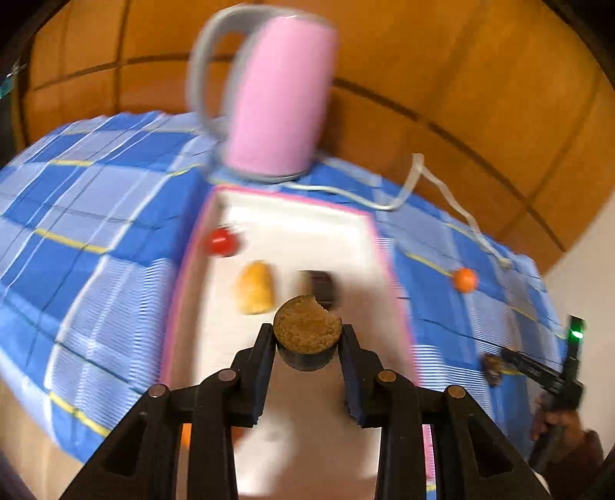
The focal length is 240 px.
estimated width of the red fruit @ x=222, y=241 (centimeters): 2.9
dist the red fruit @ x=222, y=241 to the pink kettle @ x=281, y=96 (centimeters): 18.2
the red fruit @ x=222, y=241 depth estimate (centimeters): 20.4
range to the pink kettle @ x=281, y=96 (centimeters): 22.1
